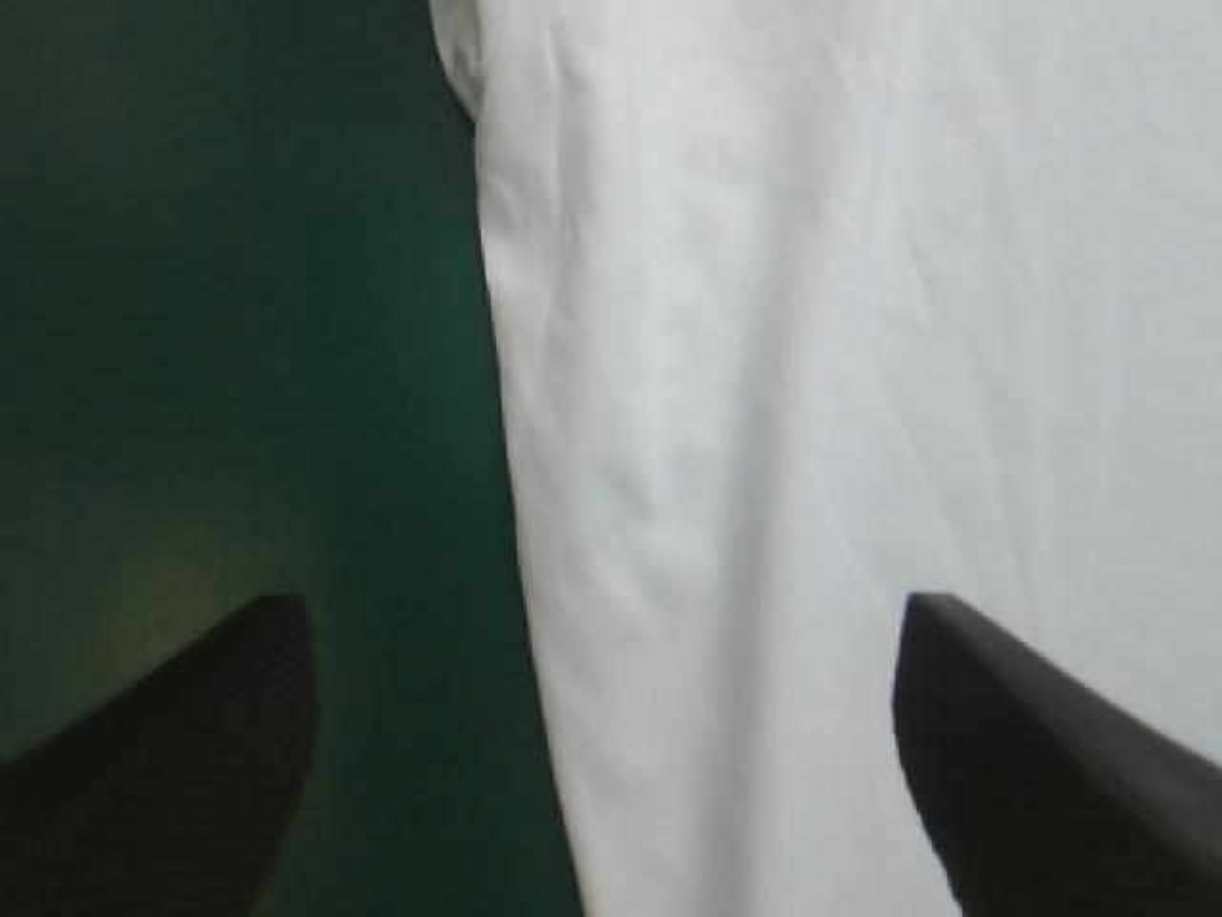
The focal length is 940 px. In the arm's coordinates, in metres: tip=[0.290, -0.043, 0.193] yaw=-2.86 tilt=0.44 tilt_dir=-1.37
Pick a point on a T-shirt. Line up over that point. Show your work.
T-shirt: at (860, 383)
Going straight down, the gripper lands at: (597, 575)
Offset right in the picture ≈ 0.068 m
Offset up in the picture ≈ 0.046 m
Picture right, in the arm's axes = (cos(yaw), sin(yaw)) = (cos(-2.86), sin(-2.86)) = (-0.961, -0.278)
Picture up, in the arm's axes = (-sin(yaw), cos(yaw)) = (0.278, -0.961)
Move = offset right · picture right + offset up · picture up = 0.068 · (-0.961, -0.278) + 0.046 · (0.278, -0.961) = (-0.053, -0.063) m
Target = tip + move = (0.290, -0.043) + (-0.053, -0.063) = (0.237, -0.106) m
Length of the move = √((-0.053)² + (-0.063)²) = 0.082 m
Lined up already (within 0.02 m)? 0.082 ≥ 0.02, so no
